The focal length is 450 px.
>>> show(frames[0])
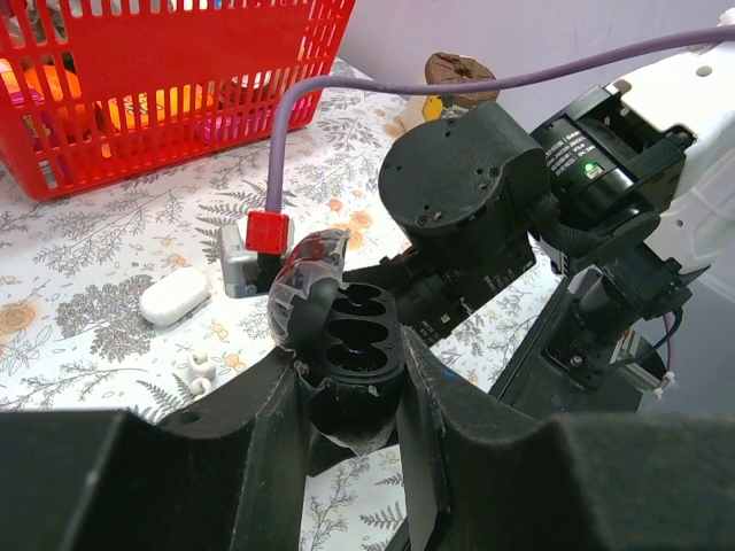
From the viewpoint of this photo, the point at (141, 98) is forty-five centimetres away.
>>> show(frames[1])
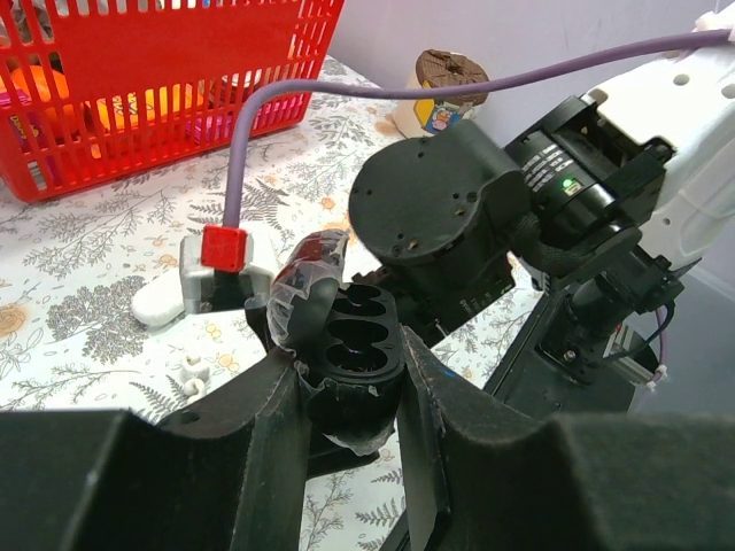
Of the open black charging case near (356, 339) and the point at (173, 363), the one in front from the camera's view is the open black charging case near (356, 339).
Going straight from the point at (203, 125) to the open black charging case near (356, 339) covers forty-nine centimetres.
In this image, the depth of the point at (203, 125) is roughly fifty-three centimetres.
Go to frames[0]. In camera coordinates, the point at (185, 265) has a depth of forty-six centimetres.
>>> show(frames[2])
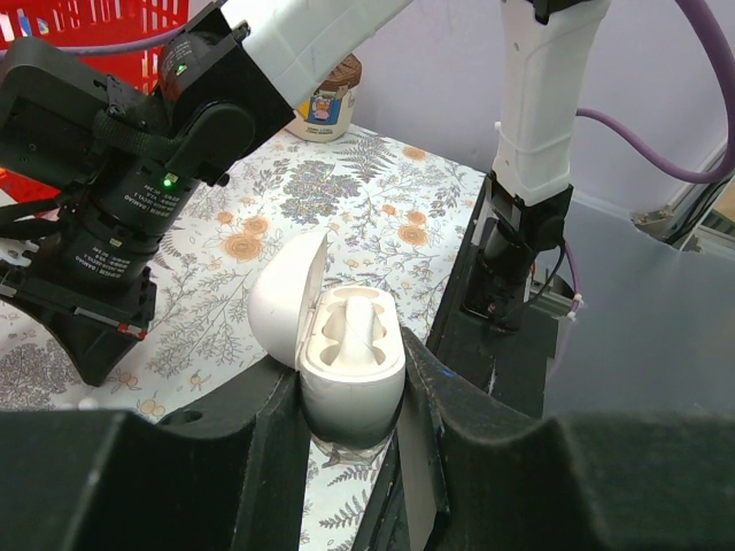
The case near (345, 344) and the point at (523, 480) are seven centimetres apart.
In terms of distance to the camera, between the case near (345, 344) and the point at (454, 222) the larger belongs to the point at (454, 222).
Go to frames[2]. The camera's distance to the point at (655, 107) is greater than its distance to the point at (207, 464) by sixty centimetres.
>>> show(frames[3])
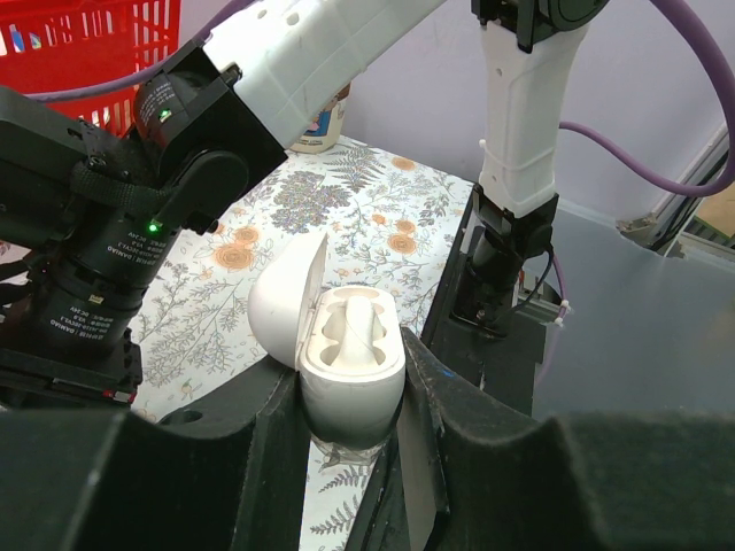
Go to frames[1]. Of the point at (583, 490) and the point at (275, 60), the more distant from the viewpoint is the point at (275, 60).
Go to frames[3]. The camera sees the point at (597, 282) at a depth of sixty-three centimetres.
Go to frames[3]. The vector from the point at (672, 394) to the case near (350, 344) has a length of fifty-six centimetres.
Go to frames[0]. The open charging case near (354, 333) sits twelve centimetres from the camera.
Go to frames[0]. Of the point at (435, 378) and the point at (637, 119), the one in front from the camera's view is the point at (435, 378).
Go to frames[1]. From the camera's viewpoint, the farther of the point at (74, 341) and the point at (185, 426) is the point at (74, 341).
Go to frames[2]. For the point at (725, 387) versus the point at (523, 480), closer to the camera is the point at (523, 480).
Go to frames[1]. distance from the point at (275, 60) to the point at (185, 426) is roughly fifty-eight centimetres
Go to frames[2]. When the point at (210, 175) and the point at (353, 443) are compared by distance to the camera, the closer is the point at (353, 443).
